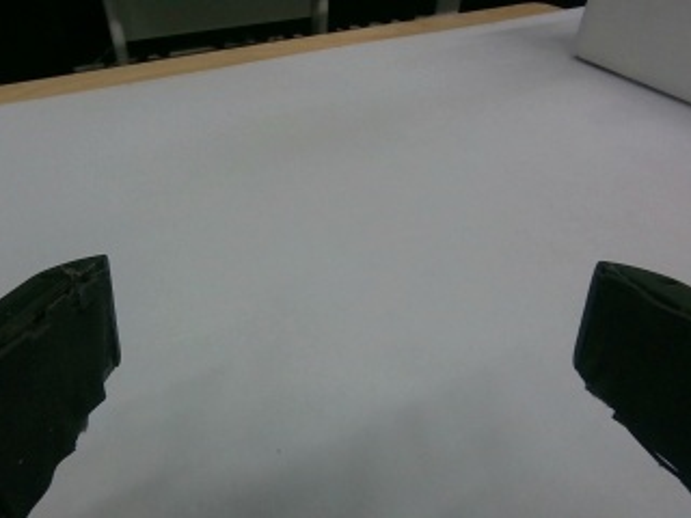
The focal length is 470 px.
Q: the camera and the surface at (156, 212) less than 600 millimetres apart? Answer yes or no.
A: yes
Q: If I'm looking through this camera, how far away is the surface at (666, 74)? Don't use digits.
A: three hundred ninety-six millimetres
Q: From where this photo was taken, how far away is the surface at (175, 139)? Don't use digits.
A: three hundred two millimetres
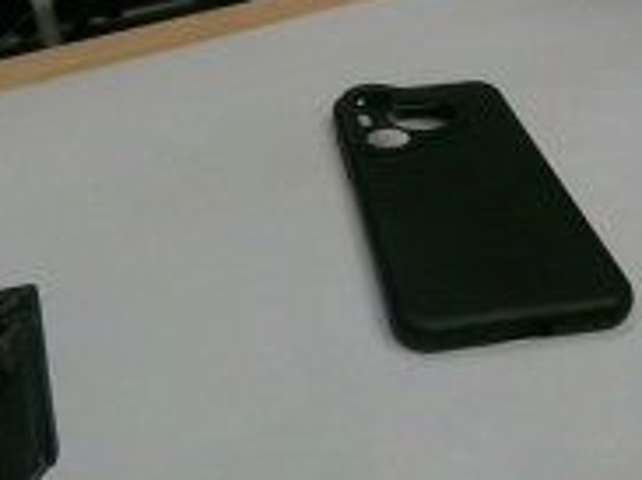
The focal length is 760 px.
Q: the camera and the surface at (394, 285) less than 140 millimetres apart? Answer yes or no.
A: no
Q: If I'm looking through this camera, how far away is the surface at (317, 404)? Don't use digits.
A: two hundred sixteen millimetres
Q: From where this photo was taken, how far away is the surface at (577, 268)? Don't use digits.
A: two hundred forty-three millimetres
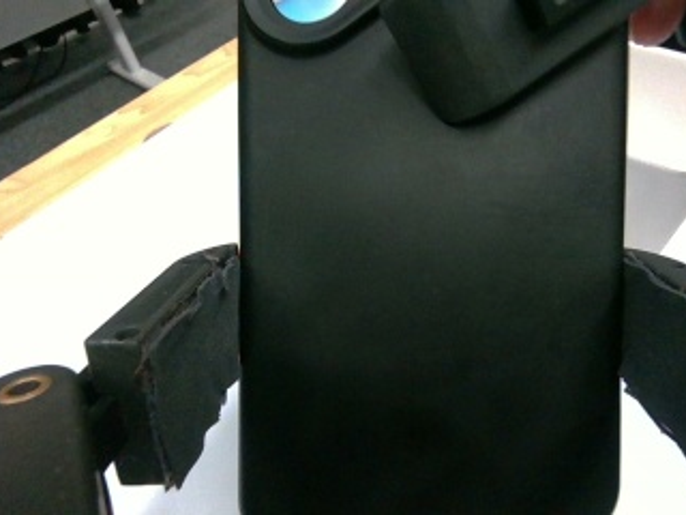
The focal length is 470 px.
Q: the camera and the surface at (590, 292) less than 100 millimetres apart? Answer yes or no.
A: yes
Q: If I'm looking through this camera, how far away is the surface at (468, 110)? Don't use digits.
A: seventy-eight millimetres
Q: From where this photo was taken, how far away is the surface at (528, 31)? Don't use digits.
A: sixty-nine millimetres
